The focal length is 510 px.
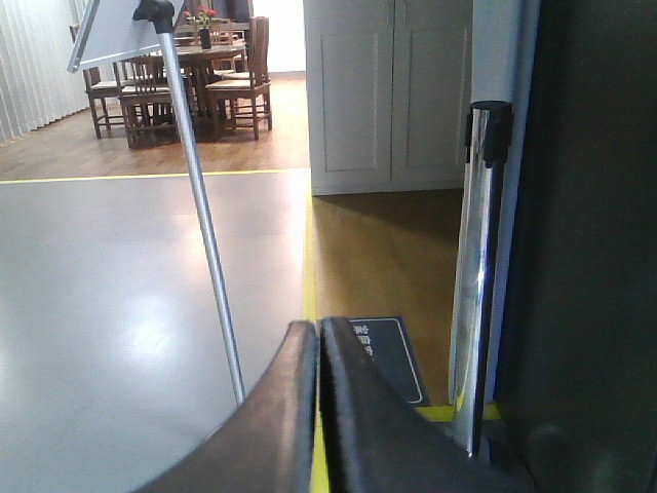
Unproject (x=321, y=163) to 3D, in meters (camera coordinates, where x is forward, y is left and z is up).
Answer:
(2.942, -0.033, 0.346)

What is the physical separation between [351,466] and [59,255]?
8.928ft

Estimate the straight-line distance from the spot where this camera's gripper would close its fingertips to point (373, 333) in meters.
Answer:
1.650

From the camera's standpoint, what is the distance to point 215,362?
1.642m

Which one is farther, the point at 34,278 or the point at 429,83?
the point at 429,83

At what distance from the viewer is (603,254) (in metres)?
0.812

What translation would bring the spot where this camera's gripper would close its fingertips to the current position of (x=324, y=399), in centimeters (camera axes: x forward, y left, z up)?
(-2.1, -0.1, -0.4)

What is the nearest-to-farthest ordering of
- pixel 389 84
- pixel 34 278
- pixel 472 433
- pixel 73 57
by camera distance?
pixel 73 57 < pixel 472 433 < pixel 34 278 < pixel 389 84

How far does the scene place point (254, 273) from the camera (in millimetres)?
2202

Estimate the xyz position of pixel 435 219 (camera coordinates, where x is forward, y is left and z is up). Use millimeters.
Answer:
(2580, -609, 21)

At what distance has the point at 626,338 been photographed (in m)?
0.761

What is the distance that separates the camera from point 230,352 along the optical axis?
1.096 metres

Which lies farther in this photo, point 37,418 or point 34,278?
point 34,278

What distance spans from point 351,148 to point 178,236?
42.72 inches

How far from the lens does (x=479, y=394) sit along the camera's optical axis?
1035 millimetres

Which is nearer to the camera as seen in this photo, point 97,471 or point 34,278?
point 97,471

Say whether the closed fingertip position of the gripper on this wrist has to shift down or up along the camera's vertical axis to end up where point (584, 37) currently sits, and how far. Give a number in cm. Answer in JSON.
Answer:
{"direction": "up", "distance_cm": 33.3}

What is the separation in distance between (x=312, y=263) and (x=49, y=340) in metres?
1.049

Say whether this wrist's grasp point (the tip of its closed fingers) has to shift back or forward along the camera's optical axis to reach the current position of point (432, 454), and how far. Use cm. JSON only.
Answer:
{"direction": "back", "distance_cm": 5.5}

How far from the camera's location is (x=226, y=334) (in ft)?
3.520

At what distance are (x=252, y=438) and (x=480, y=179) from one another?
0.854 metres

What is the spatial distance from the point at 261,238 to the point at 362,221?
531 millimetres

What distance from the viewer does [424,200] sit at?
2.817 metres

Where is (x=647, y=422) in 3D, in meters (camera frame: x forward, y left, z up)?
(0.716, -0.467, -0.281)

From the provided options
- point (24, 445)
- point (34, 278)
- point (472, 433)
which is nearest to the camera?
point (472, 433)

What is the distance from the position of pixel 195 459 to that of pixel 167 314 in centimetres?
195.8

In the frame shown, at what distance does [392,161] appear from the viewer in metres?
2.945
